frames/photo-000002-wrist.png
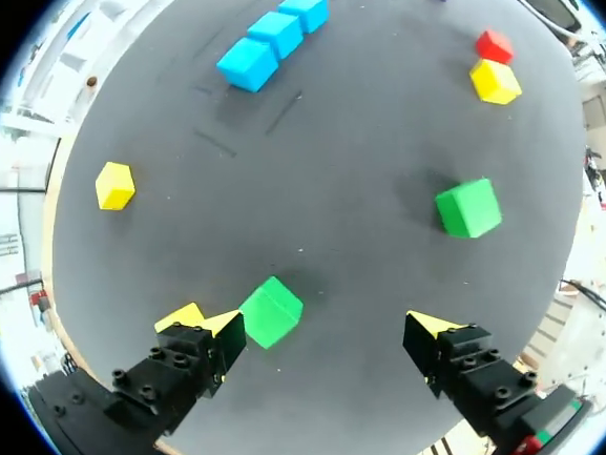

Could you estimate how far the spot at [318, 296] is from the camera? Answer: approximately 14.3 cm
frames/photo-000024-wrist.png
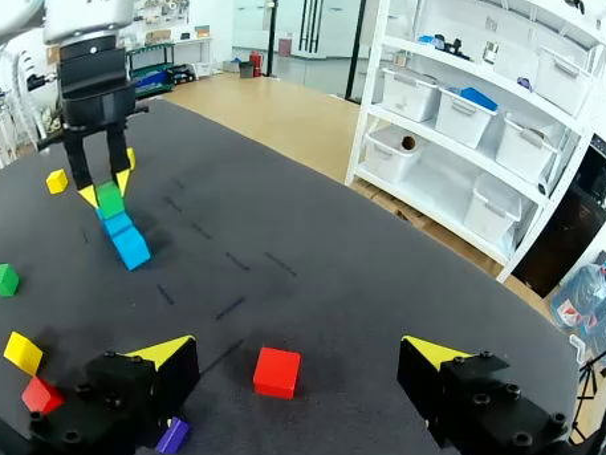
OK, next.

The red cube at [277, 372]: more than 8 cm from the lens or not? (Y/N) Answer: Y
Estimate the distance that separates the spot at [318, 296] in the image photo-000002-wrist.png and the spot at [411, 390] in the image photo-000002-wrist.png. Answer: approximately 12.5 cm
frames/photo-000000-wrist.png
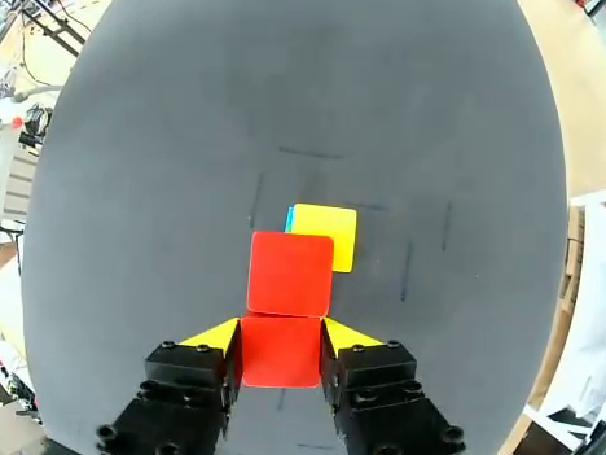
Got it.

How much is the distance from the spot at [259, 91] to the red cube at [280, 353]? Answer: approximately 21.8 cm
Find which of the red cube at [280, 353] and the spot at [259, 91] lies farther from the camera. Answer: the spot at [259, 91]
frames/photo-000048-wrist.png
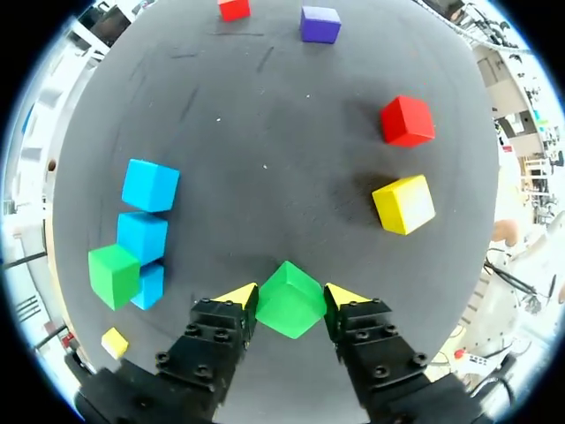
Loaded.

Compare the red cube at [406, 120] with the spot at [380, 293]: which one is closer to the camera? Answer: the red cube at [406, 120]
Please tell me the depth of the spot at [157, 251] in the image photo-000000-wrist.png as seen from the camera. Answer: approximately 22.1 cm
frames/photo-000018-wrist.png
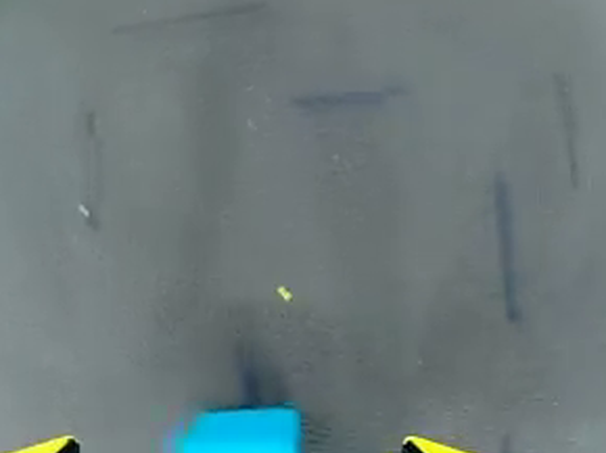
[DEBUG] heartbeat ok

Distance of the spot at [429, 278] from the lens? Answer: approximately 12.6 cm
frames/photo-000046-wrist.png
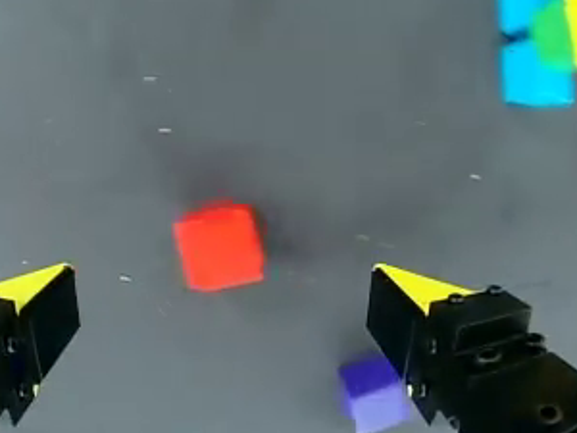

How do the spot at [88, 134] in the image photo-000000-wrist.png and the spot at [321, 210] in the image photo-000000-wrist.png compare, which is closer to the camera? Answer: the spot at [321, 210] in the image photo-000000-wrist.png
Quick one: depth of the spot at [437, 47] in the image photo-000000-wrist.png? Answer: approximately 22.2 cm
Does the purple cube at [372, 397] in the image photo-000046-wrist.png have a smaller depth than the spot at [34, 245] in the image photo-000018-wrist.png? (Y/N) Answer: N
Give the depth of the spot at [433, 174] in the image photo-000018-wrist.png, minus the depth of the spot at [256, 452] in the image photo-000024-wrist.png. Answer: -2.8 cm
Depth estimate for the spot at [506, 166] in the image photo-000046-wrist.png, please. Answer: approximately 20.8 cm
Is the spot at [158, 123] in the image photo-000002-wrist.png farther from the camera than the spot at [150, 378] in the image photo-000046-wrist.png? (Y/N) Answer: N
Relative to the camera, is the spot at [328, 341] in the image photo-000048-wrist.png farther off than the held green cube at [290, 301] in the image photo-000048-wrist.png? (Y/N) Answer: Y
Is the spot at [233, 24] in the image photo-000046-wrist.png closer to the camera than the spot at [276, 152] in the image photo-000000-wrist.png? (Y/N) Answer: Y
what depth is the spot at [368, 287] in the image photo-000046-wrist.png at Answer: approximately 20.8 cm
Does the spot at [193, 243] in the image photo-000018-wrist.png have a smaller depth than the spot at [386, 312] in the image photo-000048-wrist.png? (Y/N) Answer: N
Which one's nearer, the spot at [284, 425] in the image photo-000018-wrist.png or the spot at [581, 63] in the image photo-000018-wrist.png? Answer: the spot at [284, 425] in the image photo-000018-wrist.png
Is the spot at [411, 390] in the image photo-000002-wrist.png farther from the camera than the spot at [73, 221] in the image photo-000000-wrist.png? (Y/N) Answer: N
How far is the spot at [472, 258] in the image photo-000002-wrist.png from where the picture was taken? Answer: approximately 12.8 cm
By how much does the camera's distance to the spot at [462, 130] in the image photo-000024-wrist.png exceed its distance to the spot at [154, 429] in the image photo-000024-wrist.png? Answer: approximately 103.9 cm
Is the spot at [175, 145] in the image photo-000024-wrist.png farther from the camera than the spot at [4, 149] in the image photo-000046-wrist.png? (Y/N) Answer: Y
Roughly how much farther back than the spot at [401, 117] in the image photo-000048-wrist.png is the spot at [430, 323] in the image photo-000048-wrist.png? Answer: approximately 4.5 cm
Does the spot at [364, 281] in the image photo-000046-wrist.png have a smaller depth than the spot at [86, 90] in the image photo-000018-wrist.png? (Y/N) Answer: N
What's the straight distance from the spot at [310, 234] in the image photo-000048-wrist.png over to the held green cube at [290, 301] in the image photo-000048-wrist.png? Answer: approximately 5.1 cm
